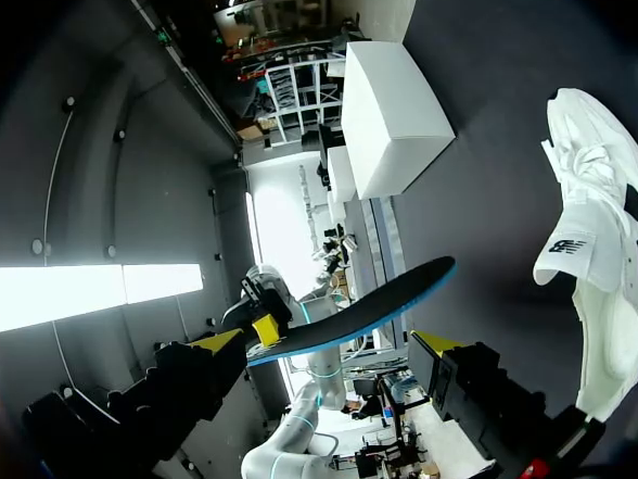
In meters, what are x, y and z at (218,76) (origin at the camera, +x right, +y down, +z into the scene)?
(-1.598, -2.582, 2.664)

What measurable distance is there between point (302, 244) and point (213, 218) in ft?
6.910

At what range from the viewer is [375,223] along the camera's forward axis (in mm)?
1204

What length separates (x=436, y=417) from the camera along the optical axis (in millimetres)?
2028

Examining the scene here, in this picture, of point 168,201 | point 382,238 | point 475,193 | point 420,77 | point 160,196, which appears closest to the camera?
point 475,193

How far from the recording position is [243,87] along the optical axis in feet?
8.862

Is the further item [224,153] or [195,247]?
[224,153]

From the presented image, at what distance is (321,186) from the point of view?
15.446ft

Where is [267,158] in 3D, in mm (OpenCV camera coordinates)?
(-1174, -1851, 4864)

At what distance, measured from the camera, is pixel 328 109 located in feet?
13.710

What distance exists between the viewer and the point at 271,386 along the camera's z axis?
4.562m

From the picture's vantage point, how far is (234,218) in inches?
191.92

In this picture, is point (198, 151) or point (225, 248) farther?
point (225, 248)

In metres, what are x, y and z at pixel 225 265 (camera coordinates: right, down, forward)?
(-2.121, 0.568, 4.821)

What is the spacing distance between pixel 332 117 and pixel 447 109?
4.853 meters

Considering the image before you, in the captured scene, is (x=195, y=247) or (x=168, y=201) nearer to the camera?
(x=168, y=201)

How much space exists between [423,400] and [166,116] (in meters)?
4.858

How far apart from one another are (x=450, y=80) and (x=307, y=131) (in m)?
4.531

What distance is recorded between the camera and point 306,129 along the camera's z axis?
461.2cm

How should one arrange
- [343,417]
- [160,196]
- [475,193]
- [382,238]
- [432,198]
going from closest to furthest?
[475,193] → [432,198] → [382,238] → [160,196] → [343,417]

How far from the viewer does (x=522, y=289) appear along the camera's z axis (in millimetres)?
235

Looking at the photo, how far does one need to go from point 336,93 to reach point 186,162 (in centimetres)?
319.3

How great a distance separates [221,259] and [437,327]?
4929mm
